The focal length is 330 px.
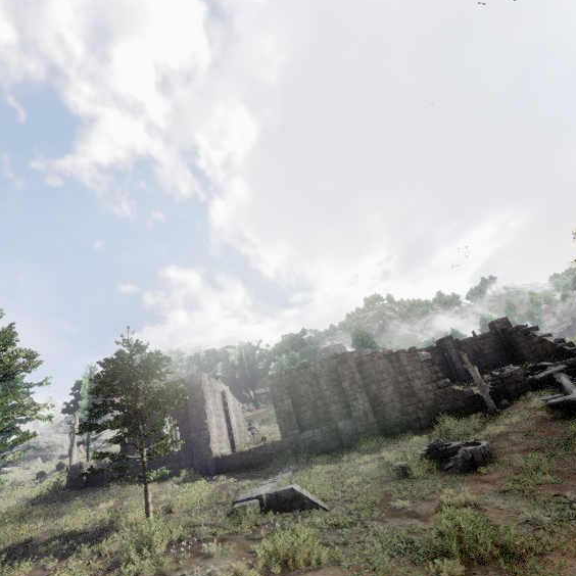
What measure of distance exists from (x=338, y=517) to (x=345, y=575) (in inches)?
141

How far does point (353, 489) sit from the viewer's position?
519 inches

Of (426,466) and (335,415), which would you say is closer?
(426,466)

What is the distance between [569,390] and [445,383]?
597 centimetres

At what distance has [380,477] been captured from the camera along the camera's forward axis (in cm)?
1427

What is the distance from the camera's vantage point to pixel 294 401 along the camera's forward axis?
75.3 ft

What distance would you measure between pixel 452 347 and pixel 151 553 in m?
28.1

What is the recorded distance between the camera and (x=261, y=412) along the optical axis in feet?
165

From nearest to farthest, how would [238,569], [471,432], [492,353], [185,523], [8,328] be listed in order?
[238,569] < [185,523] < [471,432] < [8,328] < [492,353]

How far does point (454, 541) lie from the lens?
7.52 m

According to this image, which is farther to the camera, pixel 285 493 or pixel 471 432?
pixel 471 432

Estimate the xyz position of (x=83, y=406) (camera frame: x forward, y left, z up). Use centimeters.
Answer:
(3313, 2130, -1254)

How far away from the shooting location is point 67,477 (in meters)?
22.5

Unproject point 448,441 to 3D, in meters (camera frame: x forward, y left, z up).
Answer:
(16.87, -8.14, -7.90)

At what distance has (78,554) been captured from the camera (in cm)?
1078

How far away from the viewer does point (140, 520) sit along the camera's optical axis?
511 inches

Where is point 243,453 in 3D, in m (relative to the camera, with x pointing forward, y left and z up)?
(21.81, 3.02, -11.27)

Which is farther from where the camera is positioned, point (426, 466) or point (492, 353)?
point (492, 353)

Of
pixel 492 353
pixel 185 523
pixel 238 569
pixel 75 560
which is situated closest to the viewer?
pixel 238 569

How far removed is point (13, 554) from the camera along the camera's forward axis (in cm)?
1146

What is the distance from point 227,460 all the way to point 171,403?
354 inches

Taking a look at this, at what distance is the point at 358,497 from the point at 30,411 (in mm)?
17804

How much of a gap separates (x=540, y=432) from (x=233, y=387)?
56.0m
